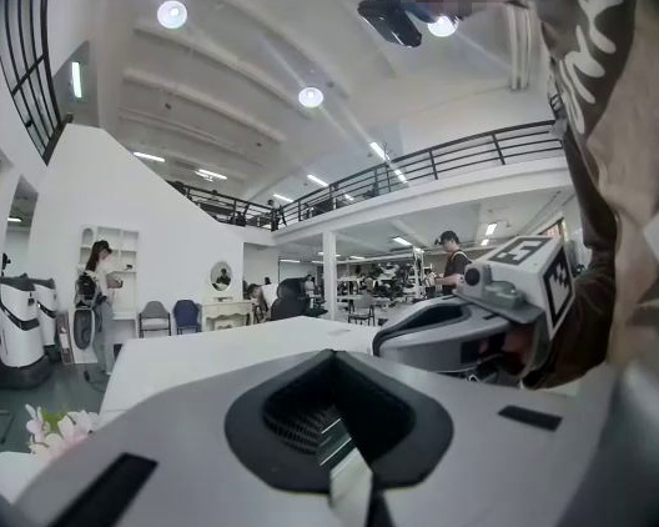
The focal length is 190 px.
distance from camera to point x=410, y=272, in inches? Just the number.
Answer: 135.5
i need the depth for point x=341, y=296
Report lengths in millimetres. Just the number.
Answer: 4378
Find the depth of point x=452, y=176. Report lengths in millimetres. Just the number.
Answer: 2752
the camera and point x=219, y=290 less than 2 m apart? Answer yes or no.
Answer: no
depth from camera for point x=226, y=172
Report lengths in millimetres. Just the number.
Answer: 5642
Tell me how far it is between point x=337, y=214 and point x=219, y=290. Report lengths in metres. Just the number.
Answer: 2.975
